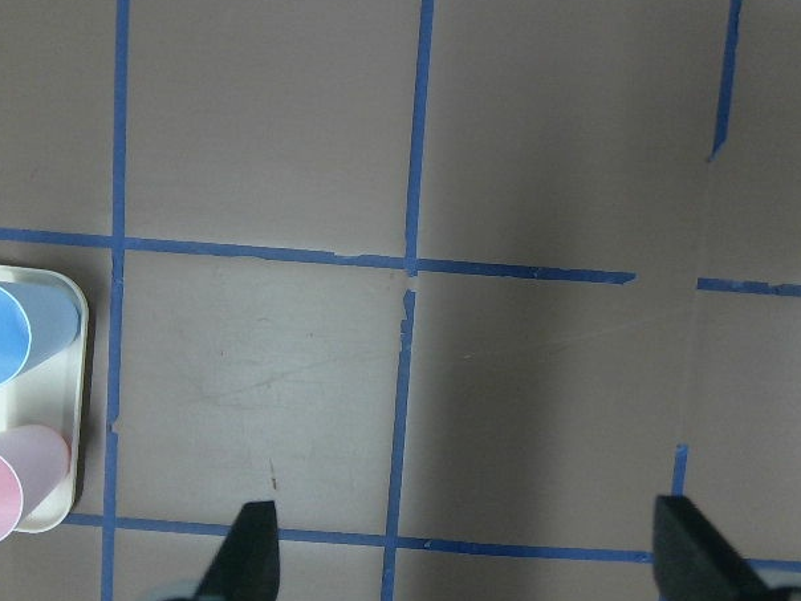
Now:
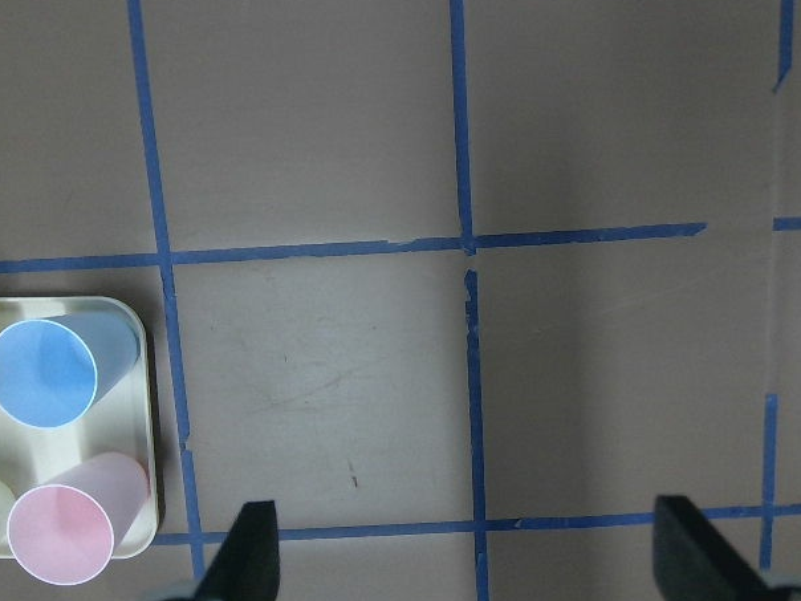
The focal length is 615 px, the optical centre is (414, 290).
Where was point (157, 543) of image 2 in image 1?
[68, 521]
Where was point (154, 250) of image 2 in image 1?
[109, 233]
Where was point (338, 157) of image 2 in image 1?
[298, 168]
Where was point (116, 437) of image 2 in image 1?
[44, 409]
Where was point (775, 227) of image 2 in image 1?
[698, 286]
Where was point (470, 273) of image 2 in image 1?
[409, 294]
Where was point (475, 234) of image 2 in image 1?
[418, 256]
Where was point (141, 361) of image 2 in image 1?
[80, 338]
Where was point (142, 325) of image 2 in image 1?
[86, 304]
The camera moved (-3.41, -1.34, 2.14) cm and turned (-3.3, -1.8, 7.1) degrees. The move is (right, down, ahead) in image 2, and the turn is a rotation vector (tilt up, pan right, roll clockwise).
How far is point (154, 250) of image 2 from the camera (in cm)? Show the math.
Match in image 1: (109, 233)
Lens distortion: small
With the camera's turn undone = (109, 233) rotated by (3.3, 1.8, -7.1) degrees = (124, 235)
Disparity in x = 124 - 154 = -30 px
Pixels from centre = 124 - 414 = -290 px
Depth = (focal length * move right - pixels from centre * move ahead) / disparity = (615 * (-3.41) - (-290) * 2.14) / (-30) = (-2097.15 - (-620.6)) / (-30) = -1476.55 / (-30) = 49.2 cm
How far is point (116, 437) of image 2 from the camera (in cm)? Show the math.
Match in image 1: (44, 409)
Lens distortion: small
With the camera's turn undone = (44, 409) rotated by (3.3, 1.8, -7.1) degrees = (89, 413)
Disparity in x = 89 - 116 = -27 px
Pixels from centre = 89 - 414 = -325 px
Depth = (focal length * move right - pixels from centre * move ahead) / disparity = (615 * (-3.41) - (-325) * 2.14) / (-27) = (-2097.15 - (-695.5)) / (-27) = -1401.65 / (-27) = 51.9 cm
